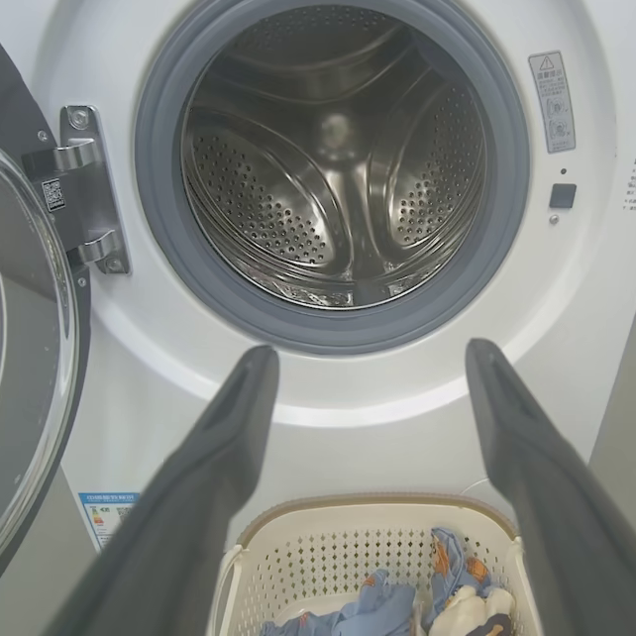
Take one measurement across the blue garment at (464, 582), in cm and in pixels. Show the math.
Real size ≈ 7.2 cm
Opposite edges: (431, 579), (493, 585)
Size in the image = √((493 - 431)² + (585 - 579)²) = 62 px
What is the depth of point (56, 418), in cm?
26.8
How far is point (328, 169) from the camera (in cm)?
75.0
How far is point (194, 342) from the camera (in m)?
0.48
